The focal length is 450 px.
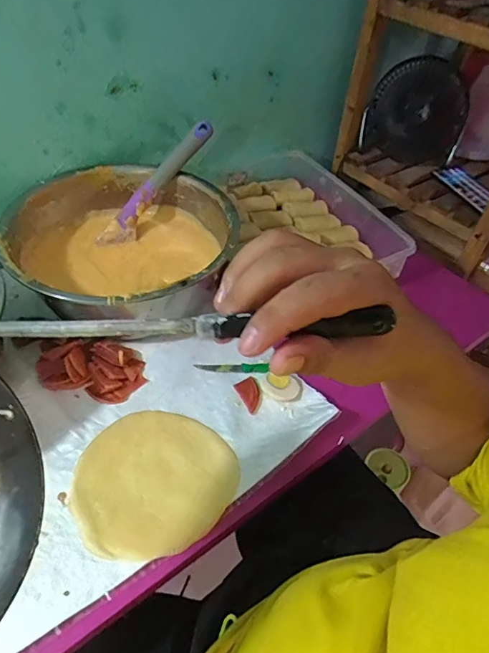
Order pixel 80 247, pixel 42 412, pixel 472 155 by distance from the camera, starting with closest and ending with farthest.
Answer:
pixel 42 412 < pixel 80 247 < pixel 472 155

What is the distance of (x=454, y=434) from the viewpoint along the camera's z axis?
37.4 centimetres

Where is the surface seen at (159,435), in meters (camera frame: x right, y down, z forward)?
(-0.100, 0.128, 0.531)

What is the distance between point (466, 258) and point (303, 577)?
69.0cm

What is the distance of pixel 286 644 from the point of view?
12.48 inches

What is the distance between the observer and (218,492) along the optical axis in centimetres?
48.4

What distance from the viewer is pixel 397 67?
892 millimetres

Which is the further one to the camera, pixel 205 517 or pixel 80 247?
pixel 80 247

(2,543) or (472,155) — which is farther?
(472,155)

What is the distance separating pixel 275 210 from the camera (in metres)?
0.836

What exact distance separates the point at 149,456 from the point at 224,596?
16.7cm

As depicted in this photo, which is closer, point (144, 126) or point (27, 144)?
point (27, 144)

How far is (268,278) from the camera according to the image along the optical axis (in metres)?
0.240

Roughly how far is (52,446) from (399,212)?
0.785 m

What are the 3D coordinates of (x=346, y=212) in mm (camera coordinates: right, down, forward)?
(183, -204, 816)

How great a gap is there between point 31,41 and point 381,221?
56.5 cm

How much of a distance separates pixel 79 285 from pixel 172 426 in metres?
0.241

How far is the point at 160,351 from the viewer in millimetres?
616

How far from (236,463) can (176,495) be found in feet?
0.244

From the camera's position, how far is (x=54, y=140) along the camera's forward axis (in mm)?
662

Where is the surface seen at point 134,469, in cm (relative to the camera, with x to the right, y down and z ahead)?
(-12.2, 15.8, 49.7)

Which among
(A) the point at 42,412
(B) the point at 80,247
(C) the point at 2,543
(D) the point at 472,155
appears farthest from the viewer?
(D) the point at 472,155

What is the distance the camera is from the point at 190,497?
0.482m
